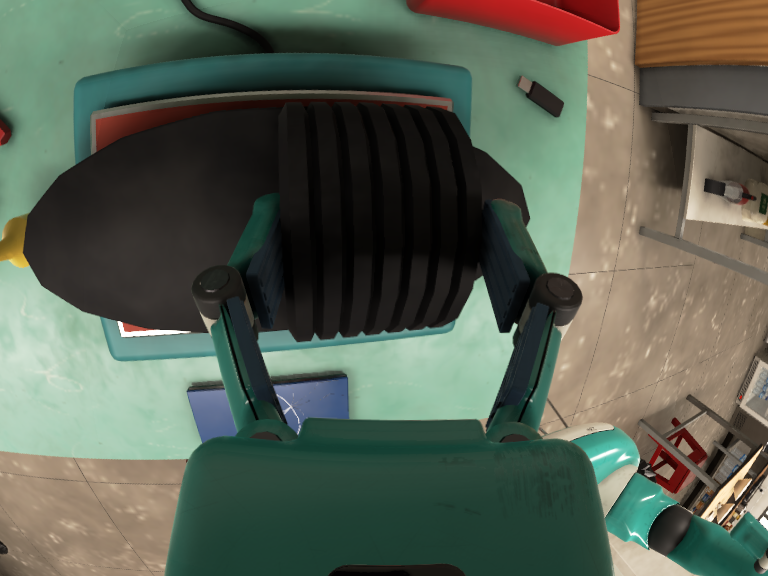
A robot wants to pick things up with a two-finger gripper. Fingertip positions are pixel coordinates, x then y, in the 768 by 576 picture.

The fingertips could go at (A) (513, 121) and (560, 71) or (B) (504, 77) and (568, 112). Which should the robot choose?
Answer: B

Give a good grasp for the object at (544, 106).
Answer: [[507, 84], [565, 109]]

